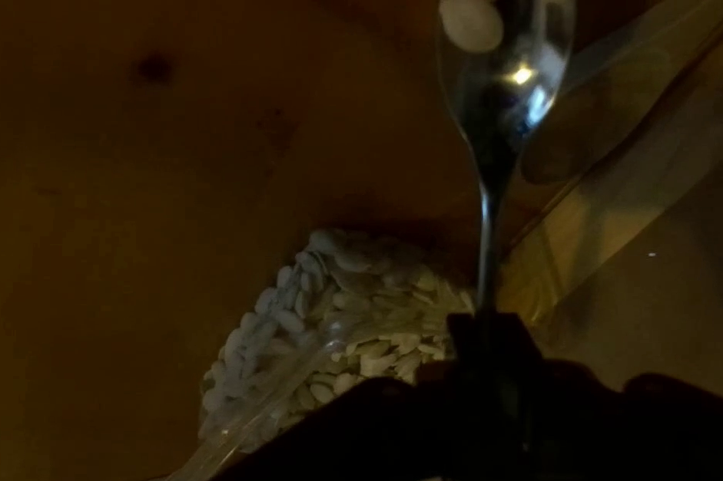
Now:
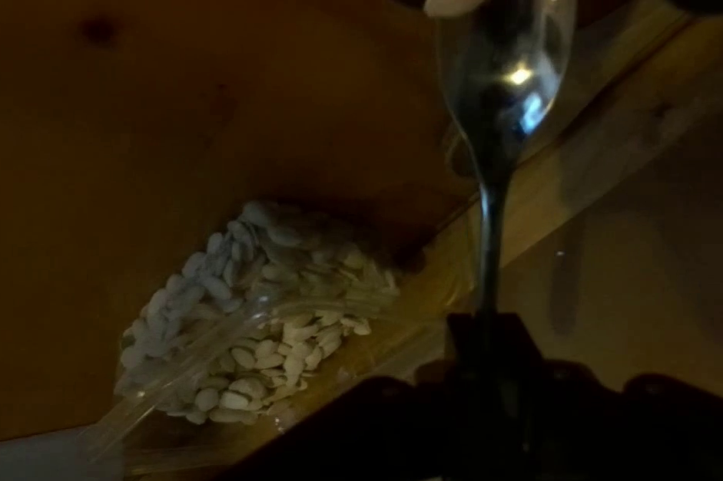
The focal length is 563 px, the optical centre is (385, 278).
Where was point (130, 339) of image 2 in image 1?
[210, 382]
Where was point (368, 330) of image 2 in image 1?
[447, 356]
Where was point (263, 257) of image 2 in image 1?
[333, 285]
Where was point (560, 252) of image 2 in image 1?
[652, 253]
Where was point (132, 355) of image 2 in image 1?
[213, 398]
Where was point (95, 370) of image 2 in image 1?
[180, 415]
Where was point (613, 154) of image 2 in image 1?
[701, 140]
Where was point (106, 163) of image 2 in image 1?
[174, 203]
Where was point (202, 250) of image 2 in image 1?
[272, 285]
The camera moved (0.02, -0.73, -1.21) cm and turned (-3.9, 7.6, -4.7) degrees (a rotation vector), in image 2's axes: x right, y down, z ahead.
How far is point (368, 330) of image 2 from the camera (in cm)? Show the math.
Match in image 1: (447, 356)
Lens distortion: small
Without the rotation = (447, 356) rotated by (3.9, -7.6, 4.7) degrees = (367, 319)
Parallax in y = 319 - 330 = -11 px
Pixels from centre = 319 - 278 = 41 px
Depth = (focal length * move down - pixels from centre * move ahead) / parallax = (563 * (-0.73) - 41 * (-1.21)) / (-11) = (-410.99 - (-49.61)) / (-11) = -361.38 / (-11) = 32.9 cm
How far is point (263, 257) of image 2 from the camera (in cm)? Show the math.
Match in image 1: (333, 285)
Lens distortion: small
Without the rotation = (333, 285) rotated by (3.9, -7.6, 4.7) degrees = (257, 239)
Parallax in y = 239 - 257 = -18 px
Pixels from centre = 239 - 278 = -39 px
Depth = (focal length * move down - pixels from centre * move ahead) / parallax = (563 * (-0.73) - (-39) * (-1.21)) / (-18) = (-410.99 - 47.19) / (-18) = -458.18 / (-18) = 25.5 cm
